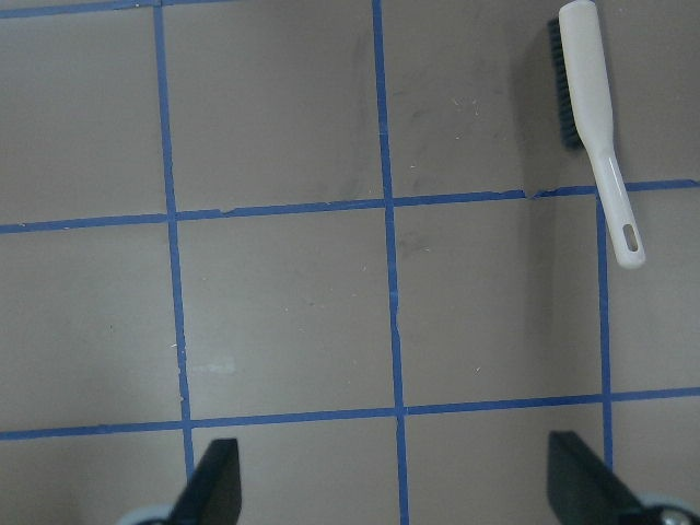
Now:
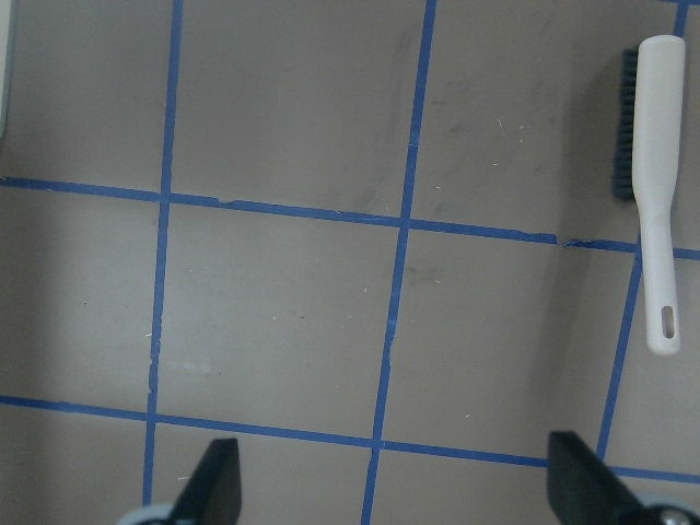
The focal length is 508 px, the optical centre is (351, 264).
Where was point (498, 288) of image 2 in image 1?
[482, 245]
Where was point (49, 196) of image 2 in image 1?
[67, 234]
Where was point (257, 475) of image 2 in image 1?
[294, 462]
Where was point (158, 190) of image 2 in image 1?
[164, 212]
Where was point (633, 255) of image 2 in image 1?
[594, 195]
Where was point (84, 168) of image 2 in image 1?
[96, 204]
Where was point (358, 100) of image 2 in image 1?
[328, 103]
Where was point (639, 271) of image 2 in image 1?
[601, 207]
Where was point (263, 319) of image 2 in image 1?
[276, 312]
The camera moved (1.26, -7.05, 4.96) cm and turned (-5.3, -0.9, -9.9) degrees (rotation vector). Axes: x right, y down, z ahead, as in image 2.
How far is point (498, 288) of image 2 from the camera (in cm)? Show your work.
In image 1: (482, 245)
Lens distortion: small
Without the rotation = (482, 245) rotated by (5.3, 0.9, 9.9) degrees = (497, 222)
Parallax in y = 222 - 288 = -66 px
Pixels from centre = 222 - 264 = -42 px
Depth = (focal length * move down - pixels from centre * move ahead) / parallax = (508 * (-7.05) - (-42) * 4.96) / (-66) = (-3581.4 - (-208.32)) / (-66) = -3373.08 / (-66) = 51.1 cm
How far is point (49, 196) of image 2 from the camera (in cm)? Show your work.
In image 1: (67, 234)
Lens distortion: small
Without the rotation = (67, 234) rotated by (5.3, 0.9, 9.9) degrees = (87, 139)
Parallax in y = 139 - 196 = -57 px
Pixels from centre = 139 - 264 = -125 px
Depth = (focal length * move down - pixels from centre * move ahead) / parallax = (508 * (-7.05) - (-125) * 4.96) / (-57) = (-3581.4 - (-620)) / (-57) = -2961.4 / (-57) = 52.0 cm
